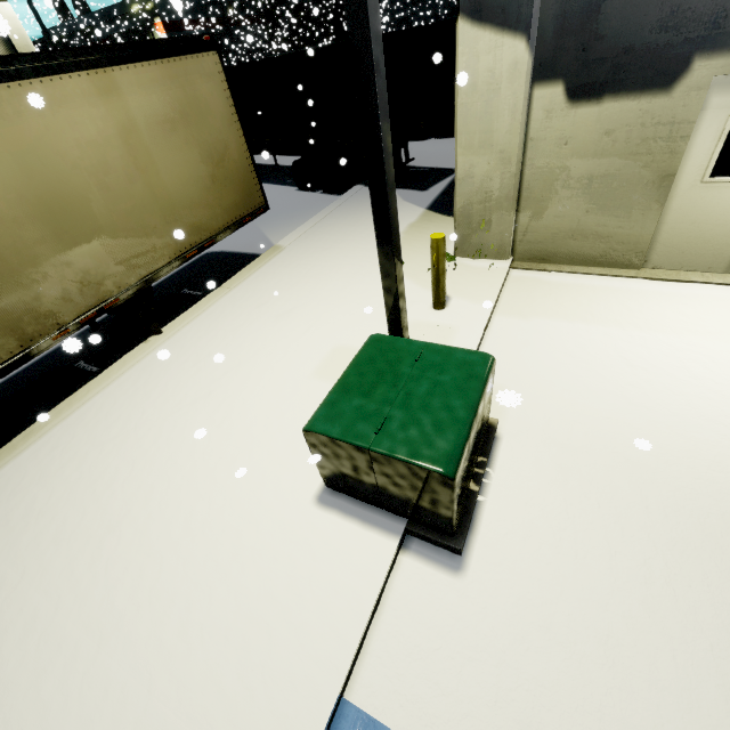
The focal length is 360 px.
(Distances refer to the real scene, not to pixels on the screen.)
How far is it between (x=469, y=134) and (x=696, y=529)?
561cm

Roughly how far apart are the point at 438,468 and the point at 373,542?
1.15m

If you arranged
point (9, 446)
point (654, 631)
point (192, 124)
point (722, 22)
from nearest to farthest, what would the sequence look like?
point (654, 631), point (722, 22), point (9, 446), point (192, 124)

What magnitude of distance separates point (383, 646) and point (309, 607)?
636mm

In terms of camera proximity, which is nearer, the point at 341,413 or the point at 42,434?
the point at 341,413

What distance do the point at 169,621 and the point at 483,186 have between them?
6.79 metres

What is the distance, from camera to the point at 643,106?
15.4ft

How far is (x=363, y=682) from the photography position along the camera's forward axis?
2.64m

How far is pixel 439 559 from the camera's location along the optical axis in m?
3.19

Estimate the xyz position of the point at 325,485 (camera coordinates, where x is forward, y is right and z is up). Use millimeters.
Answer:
(3682, -397, -1214)

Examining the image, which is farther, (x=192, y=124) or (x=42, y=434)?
(x=192, y=124)

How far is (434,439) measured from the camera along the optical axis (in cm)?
277

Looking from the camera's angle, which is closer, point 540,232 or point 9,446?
point 9,446

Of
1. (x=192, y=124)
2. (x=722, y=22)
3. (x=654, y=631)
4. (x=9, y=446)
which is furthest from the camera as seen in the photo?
(x=192, y=124)

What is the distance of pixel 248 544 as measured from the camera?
11.1 feet

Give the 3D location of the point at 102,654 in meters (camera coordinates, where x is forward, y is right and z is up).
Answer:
(2.90, -2.09, -2.30)

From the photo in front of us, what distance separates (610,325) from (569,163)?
249 centimetres

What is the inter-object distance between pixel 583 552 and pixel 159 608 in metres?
3.60

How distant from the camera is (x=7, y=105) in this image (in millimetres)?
4062

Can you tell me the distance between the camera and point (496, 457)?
382cm

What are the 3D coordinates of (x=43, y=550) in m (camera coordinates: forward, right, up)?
(3.67, -3.23, -1.86)

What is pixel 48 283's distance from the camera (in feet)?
15.4

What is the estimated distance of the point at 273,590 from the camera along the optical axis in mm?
3068
